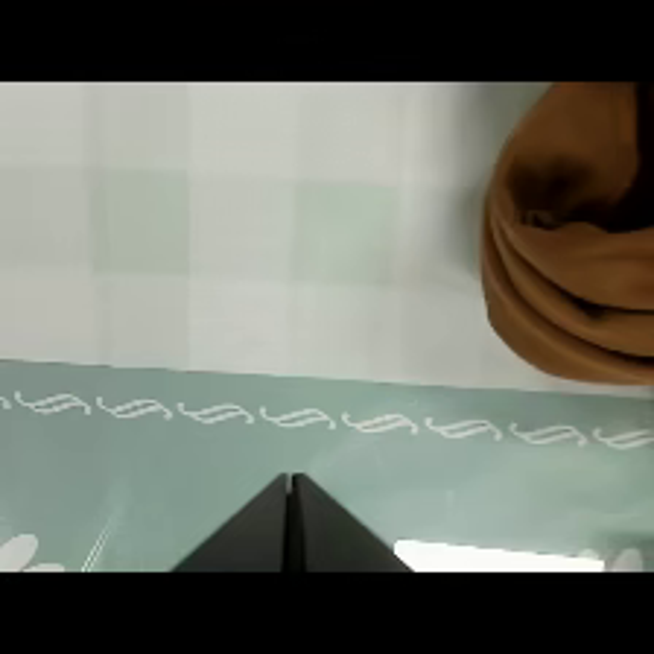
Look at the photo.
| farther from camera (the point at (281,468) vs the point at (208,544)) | The point at (281,468) |
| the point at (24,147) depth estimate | 257 mm |
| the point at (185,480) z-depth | 311 mm |
